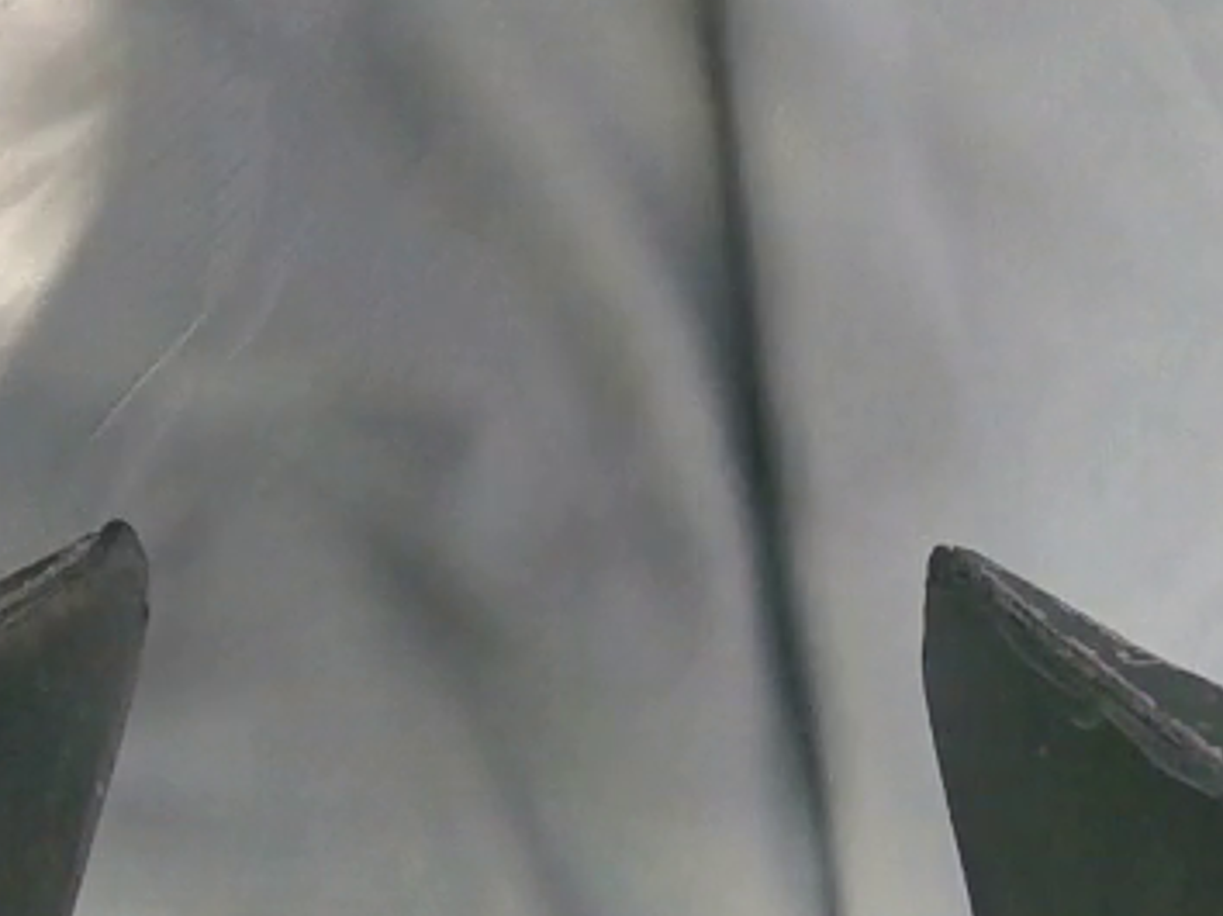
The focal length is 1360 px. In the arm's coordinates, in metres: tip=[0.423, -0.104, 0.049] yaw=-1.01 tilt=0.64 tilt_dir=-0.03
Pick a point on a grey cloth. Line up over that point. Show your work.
Grey cloth: pixel (782, 81)
Going straight down, the gripper lands at: (437, 453)
Gap right in the picture ≈ 0.047 m
Gap up in the picture ≈ 0.047 m
Picture right, in the arm's axes = (cos(yaw), sin(yaw)) = (cos(-1.01), sin(-1.01)) = (0.532, -0.847)
Picture up, in the arm's axes = (-sin(yaw), cos(yaw)) = (0.847, 0.532)
Move = gap right × picture right + gap up × picture up = 0.047 × (0.532, -0.847) + 0.047 × (0.847, 0.532) = (0.065, -0.015) m
Goal = tip + move = (0.423, -0.104) + (0.065, -0.015) = (0.488, -0.119) m
Length of the move = √(0.065² + (-0.015)²) = 0.067 m
Lined up to begin with (within 0.02 m)? 0.067 ≥ 0.02, so no
